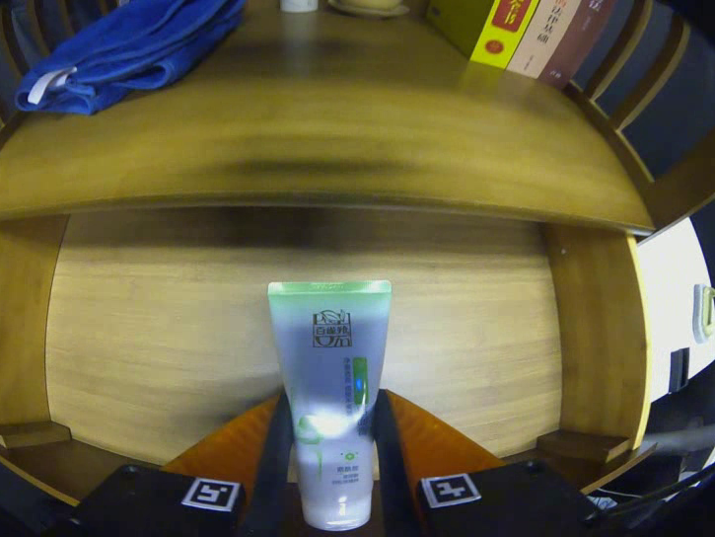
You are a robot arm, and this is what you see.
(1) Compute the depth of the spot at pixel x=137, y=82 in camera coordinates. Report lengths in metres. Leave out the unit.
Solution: 0.139
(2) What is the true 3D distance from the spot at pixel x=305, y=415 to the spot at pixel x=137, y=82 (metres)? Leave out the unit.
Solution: 0.242
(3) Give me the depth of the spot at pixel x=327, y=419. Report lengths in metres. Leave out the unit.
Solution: 0.113
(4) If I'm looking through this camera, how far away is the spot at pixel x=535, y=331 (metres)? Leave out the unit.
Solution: 0.223
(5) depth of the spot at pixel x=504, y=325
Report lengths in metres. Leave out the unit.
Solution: 0.219
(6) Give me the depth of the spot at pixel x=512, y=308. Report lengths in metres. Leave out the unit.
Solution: 0.223
